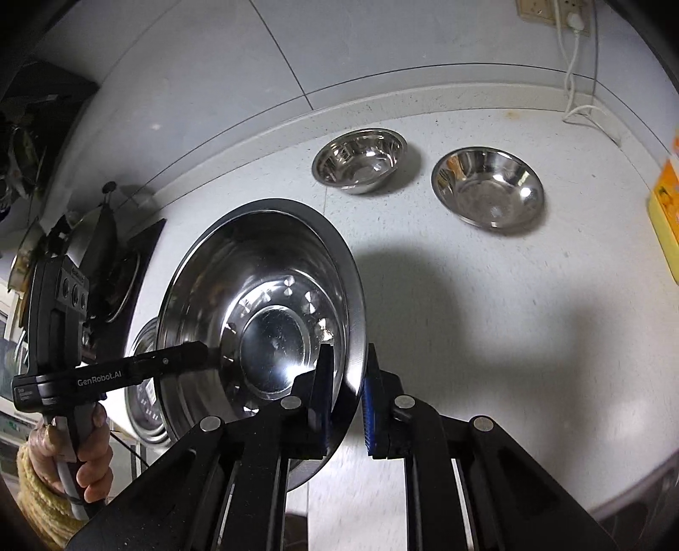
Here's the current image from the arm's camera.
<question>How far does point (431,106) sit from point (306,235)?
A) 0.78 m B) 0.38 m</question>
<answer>B)</answer>
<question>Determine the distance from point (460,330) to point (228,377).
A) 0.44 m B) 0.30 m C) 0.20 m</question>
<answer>C)</answer>
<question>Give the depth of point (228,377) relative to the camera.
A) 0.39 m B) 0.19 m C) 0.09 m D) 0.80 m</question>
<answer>B)</answer>
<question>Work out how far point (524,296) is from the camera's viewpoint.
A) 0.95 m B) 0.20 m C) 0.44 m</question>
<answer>B)</answer>
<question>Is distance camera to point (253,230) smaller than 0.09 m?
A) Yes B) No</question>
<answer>B)</answer>
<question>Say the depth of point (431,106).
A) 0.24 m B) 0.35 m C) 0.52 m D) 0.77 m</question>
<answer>B)</answer>
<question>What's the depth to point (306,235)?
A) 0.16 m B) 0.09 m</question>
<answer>A)</answer>
